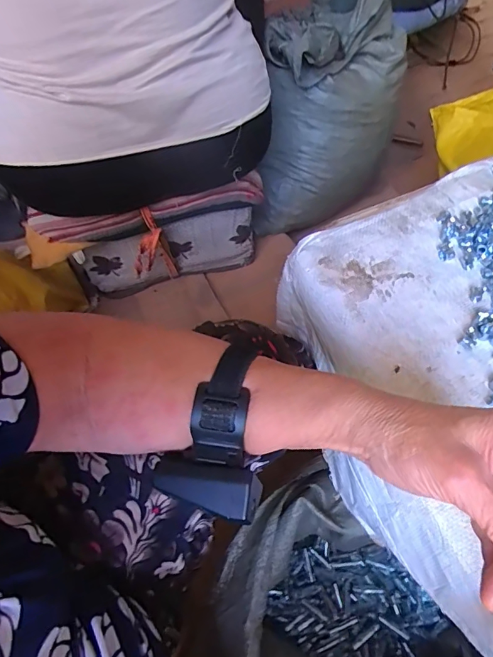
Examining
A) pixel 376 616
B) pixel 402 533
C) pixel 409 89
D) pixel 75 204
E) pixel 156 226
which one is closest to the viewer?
pixel 402 533

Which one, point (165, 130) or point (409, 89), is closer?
point (165, 130)

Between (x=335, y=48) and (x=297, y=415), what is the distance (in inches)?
32.53

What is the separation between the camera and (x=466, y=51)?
4.960ft

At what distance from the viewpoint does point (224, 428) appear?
0.276 metres

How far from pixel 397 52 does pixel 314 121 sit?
216 mm

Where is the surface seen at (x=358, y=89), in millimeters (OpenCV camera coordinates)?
(237, -499, 868)

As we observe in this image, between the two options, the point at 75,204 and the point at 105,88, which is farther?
the point at 75,204

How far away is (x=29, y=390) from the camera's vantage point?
277 mm

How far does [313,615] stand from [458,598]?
28.8 cm

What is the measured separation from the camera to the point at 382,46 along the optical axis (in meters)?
0.857

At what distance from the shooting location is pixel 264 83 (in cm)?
66.5

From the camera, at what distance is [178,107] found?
23.61 inches

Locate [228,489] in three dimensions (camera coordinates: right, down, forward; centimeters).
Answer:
(-1.0, 10.4, 27.4)

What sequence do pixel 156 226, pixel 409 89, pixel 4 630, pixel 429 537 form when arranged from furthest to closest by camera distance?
1. pixel 409 89
2. pixel 156 226
3. pixel 429 537
4. pixel 4 630

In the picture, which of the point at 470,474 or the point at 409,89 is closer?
the point at 470,474

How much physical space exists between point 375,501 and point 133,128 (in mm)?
559

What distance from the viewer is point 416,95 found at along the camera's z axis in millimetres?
1457

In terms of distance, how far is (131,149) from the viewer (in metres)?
0.617

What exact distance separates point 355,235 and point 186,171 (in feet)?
1.126

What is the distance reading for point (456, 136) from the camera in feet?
2.805

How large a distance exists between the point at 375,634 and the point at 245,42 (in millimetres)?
837

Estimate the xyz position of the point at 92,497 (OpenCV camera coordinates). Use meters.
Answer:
(-0.115, 0.129, 0.336)
